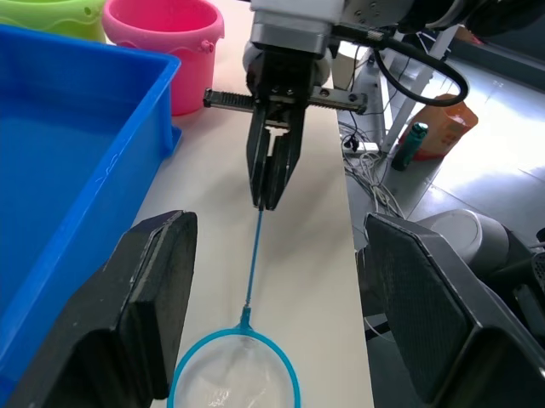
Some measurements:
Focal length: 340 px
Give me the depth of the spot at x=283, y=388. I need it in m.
Depth: 0.173 m.

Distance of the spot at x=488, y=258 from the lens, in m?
I'd estimate 0.346 m.

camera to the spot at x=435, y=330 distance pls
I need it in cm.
About 6.3 cm.

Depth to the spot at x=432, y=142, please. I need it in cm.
124.2 cm from the camera.

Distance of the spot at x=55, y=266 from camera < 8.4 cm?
No.

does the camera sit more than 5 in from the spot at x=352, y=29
Yes.

